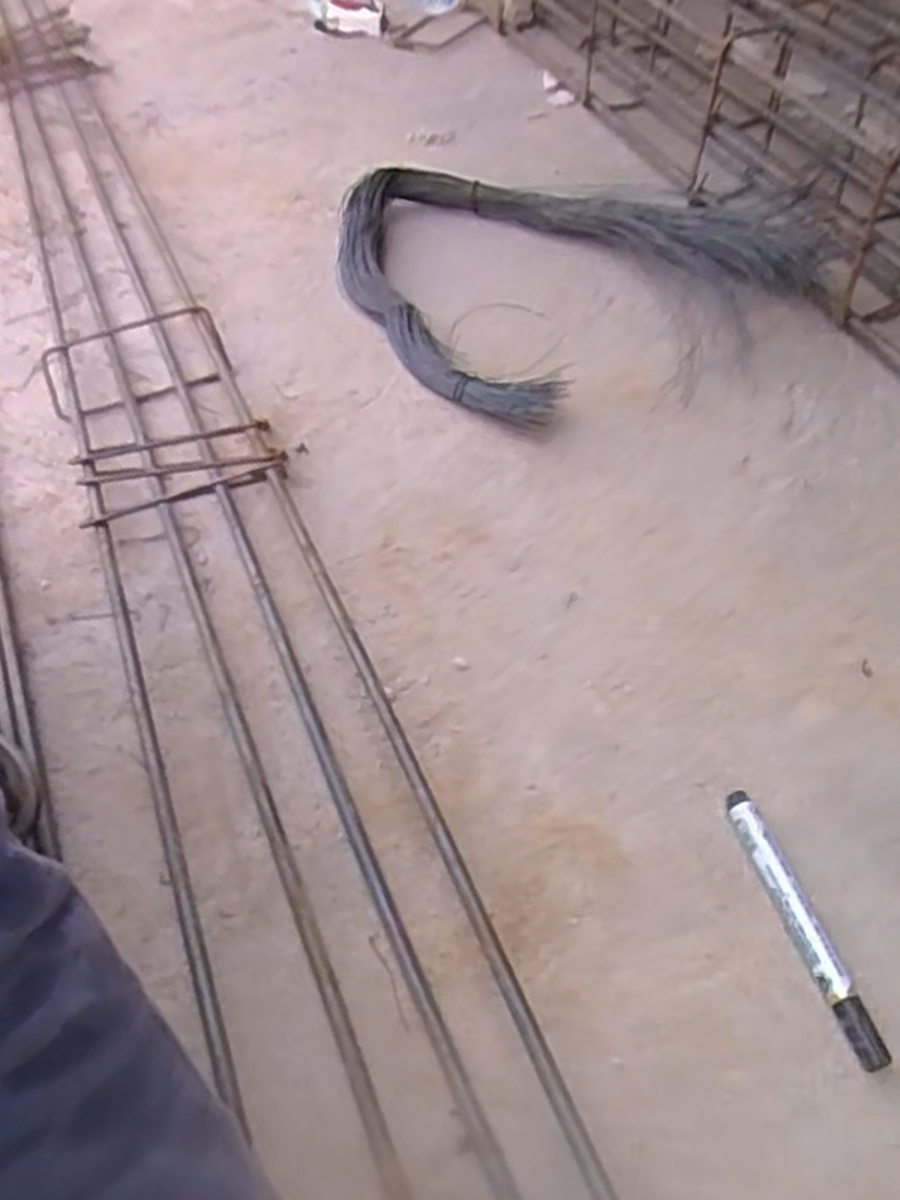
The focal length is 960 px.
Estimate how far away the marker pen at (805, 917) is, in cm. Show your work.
Edges: (731, 793), (882, 1070)
Actual span across the view ~ 15.9 cm
Span in pixels = sqrt((882 - 731)**2 + (1070 - 793)**2) = 315 px
Depth = focal length * actual span / span in pixels = 960 * 15.9 / 315 = 48.5 cm
